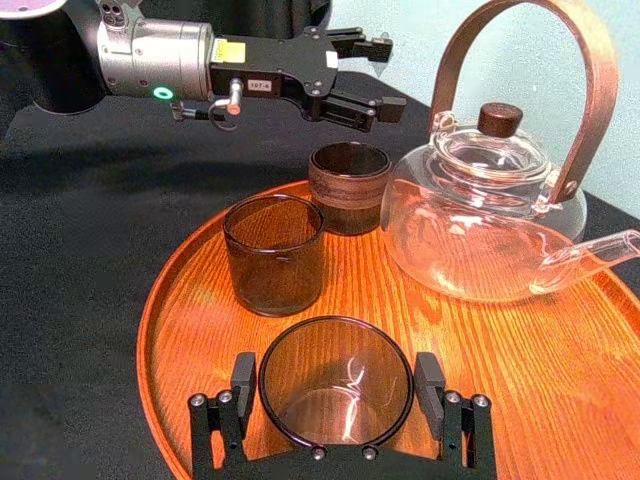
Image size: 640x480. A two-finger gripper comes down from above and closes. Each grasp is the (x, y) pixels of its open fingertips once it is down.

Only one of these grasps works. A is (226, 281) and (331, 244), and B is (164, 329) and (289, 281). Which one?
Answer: A

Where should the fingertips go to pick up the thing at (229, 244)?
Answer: [[213, 259], [339, 248]]

